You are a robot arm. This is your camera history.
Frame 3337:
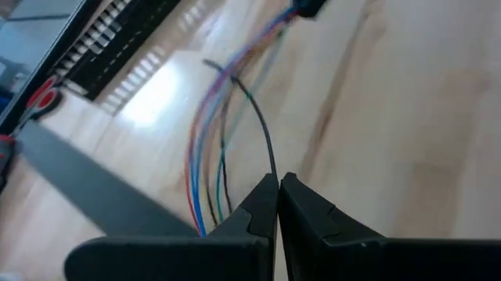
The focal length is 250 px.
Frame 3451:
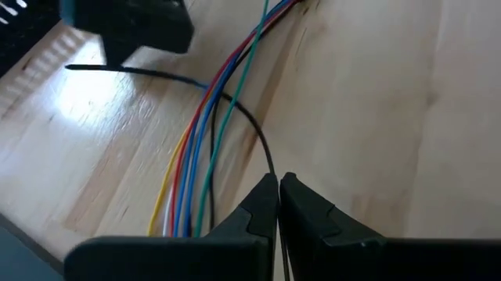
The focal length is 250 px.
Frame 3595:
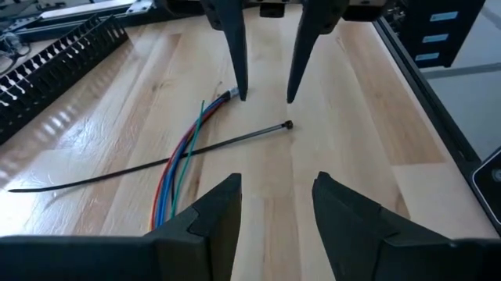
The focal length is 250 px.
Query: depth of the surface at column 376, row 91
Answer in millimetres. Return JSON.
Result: {"result_mm": 289}
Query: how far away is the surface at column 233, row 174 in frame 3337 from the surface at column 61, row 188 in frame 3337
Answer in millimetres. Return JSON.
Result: {"result_mm": 223}
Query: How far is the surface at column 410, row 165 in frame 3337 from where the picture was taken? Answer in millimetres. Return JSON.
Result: {"result_mm": 170}
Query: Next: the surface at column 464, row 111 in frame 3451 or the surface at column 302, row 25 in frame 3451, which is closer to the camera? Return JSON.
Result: {"result": "surface at column 464, row 111 in frame 3451"}
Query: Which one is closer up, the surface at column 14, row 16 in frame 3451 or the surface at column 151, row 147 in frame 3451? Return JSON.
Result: {"result": "surface at column 151, row 147 in frame 3451"}
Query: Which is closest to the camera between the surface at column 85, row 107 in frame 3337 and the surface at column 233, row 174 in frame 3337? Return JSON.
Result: {"result": "surface at column 233, row 174 in frame 3337"}
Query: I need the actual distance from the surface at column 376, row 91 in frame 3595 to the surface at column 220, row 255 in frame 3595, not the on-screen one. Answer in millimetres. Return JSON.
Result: {"result_mm": 282}
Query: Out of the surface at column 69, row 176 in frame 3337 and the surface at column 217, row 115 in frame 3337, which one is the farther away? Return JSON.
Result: {"result": "surface at column 69, row 176 in frame 3337"}
